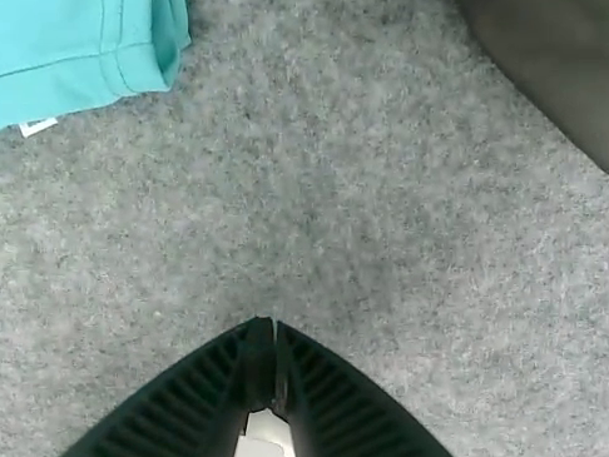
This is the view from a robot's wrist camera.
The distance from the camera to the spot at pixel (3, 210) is 21.8 centimetres.
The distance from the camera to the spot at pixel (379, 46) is 19.1 centimetres.
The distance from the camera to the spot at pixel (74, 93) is 18.4 centimetres.
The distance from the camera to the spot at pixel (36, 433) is 25.8 centimetres.
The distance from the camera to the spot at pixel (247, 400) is 11.9 centimetres.
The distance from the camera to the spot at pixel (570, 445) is 25.0 centimetres.
